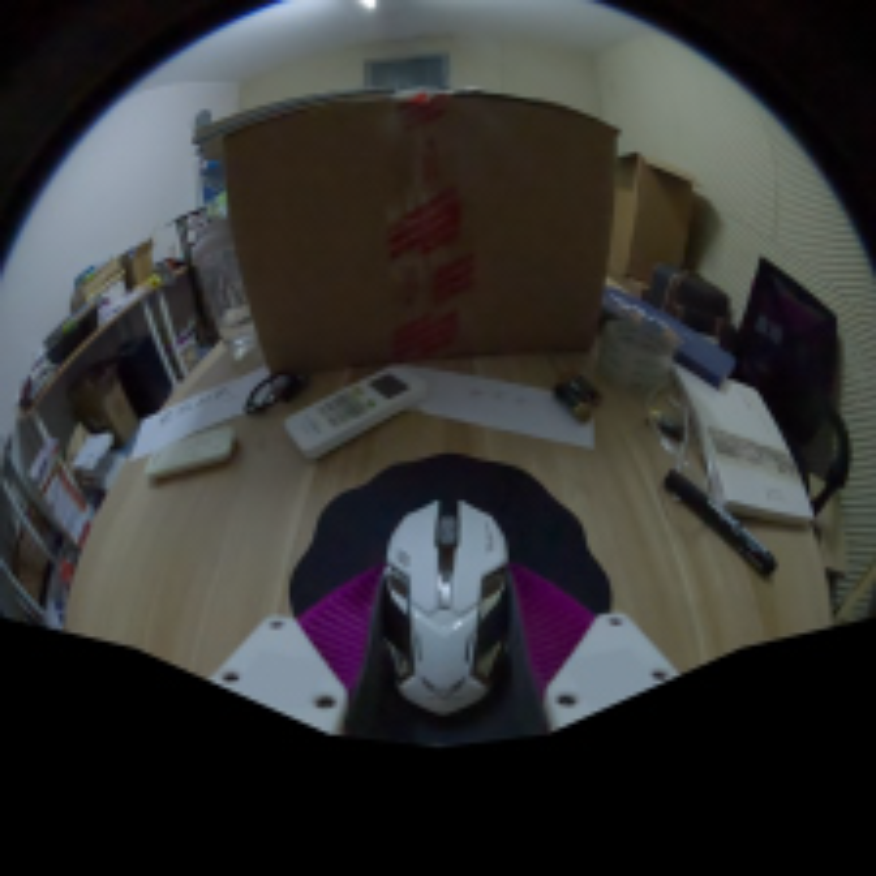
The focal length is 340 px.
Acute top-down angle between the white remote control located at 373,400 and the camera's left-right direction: 41°
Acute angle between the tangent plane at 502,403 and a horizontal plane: 1°
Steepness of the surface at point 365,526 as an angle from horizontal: 1°
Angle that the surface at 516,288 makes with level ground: 87°
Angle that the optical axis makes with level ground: 42°
